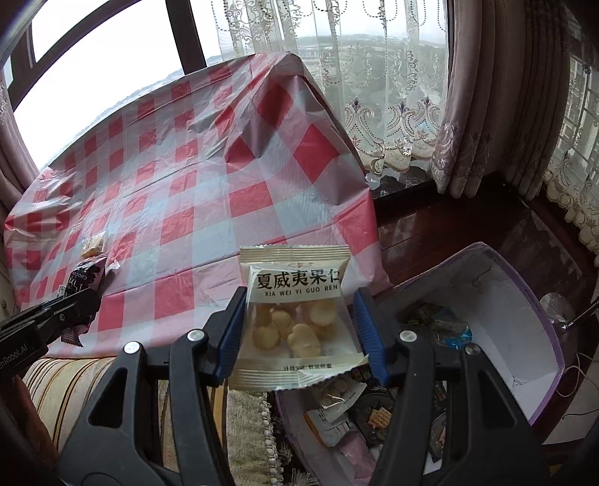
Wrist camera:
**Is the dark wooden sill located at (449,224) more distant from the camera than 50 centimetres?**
Yes

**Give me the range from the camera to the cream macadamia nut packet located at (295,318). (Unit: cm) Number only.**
10

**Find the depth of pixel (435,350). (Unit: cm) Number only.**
7

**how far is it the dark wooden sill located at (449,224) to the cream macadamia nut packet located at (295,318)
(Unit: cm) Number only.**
118

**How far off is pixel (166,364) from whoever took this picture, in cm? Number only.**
6

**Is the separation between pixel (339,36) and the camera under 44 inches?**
Yes

